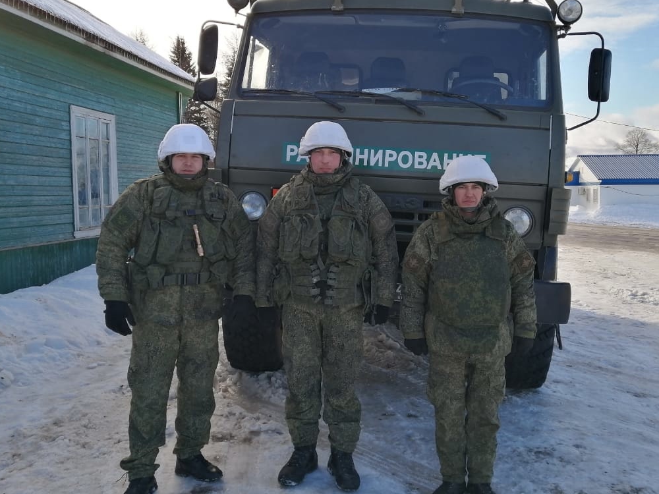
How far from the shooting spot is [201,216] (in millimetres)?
2852

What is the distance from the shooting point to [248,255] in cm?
297

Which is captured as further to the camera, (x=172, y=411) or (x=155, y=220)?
(x=172, y=411)

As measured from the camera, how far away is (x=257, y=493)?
2807 millimetres

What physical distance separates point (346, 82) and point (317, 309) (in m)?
1.61

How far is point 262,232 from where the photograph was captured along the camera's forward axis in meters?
2.95

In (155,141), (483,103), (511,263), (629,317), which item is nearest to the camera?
(511,263)

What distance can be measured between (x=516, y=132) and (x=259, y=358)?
2340mm

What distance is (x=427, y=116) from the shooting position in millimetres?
3322

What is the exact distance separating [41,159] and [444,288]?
23.4ft

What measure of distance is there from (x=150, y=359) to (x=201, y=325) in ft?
0.94

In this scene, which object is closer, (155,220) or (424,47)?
(155,220)

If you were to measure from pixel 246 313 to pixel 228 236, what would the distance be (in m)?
0.45

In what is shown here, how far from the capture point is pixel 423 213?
131 inches

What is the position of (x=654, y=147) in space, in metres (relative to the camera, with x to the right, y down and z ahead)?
(37.82, -11.64, 64.48)

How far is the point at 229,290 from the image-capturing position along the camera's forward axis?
3.28 meters

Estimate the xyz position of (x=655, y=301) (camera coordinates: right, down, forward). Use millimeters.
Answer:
(4356, 724, 7493)

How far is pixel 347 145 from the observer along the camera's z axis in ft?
9.39

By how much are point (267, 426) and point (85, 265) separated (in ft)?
22.1

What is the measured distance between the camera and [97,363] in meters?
4.88

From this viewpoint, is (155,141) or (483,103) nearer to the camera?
(483,103)

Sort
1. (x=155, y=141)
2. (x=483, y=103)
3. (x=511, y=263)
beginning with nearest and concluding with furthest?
(x=511, y=263), (x=483, y=103), (x=155, y=141)

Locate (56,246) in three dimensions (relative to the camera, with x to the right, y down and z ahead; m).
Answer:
(-3.98, -0.01, 8.34)
